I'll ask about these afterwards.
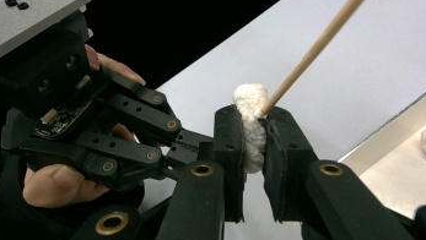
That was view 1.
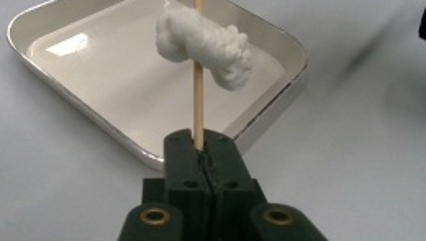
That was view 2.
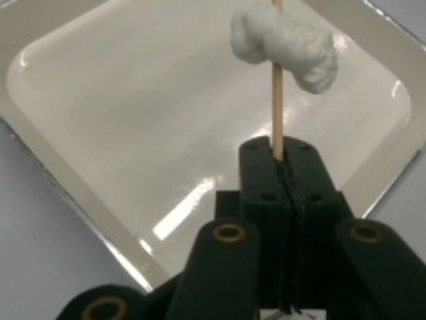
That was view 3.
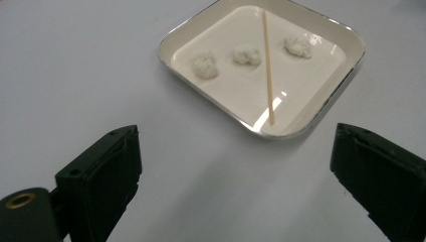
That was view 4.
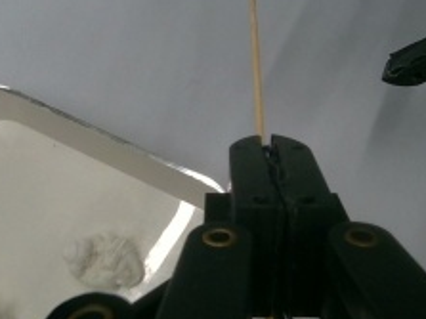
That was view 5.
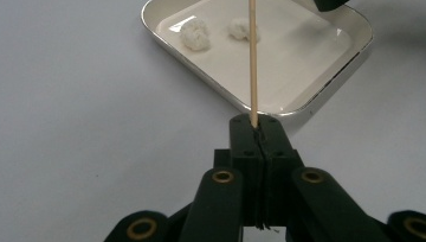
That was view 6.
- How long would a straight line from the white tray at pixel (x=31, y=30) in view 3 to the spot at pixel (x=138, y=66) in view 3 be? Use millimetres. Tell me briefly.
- About 45 mm, straight-line.
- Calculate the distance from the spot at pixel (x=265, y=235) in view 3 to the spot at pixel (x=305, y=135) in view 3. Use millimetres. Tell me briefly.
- Roughly 90 mm in a straight line.
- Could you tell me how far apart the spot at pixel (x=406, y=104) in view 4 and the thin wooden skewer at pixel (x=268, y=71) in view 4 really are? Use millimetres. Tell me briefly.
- Just about 119 mm.
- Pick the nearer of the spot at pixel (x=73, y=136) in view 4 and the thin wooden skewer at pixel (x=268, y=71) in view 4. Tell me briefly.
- Looks like the spot at pixel (x=73, y=136) in view 4.
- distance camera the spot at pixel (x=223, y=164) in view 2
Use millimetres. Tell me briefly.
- The camera is 89 mm from the spot at pixel (x=223, y=164) in view 2.
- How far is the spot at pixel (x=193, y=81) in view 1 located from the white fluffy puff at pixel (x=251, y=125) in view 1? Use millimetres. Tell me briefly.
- It comes to 328 mm.
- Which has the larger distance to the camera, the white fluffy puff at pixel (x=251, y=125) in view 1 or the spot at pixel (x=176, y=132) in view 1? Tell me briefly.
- I'd go with the spot at pixel (x=176, y=132) in view 1.
